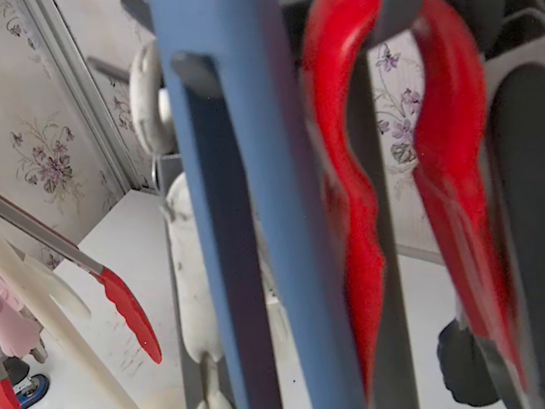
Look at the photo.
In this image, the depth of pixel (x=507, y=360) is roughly 6.8 inches.
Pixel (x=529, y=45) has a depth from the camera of 4.8 inches.
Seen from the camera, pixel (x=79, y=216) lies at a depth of 35.3 inches.
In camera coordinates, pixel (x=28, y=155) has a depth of 31.7 inches.
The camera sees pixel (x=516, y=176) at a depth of 5.1 inches.
